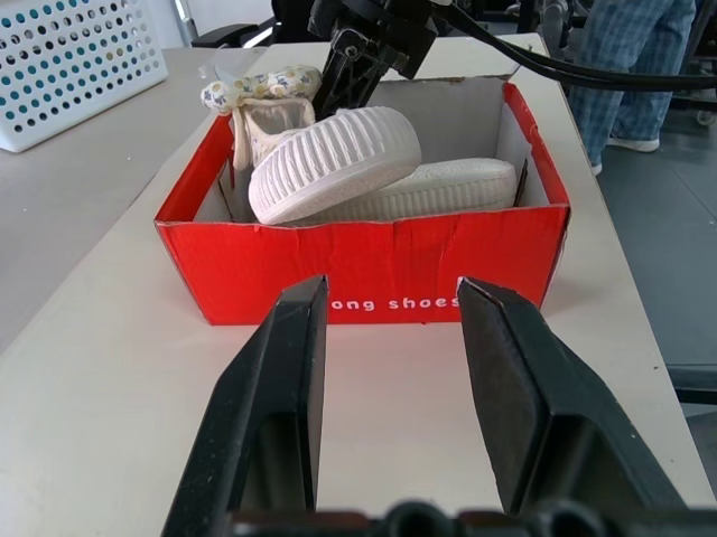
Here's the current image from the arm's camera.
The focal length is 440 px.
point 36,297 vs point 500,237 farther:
point 36,297
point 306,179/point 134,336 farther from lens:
point 134,336
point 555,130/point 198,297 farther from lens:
point 555,130
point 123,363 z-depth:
25.2 cm
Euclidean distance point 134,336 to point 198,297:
6.0 cm
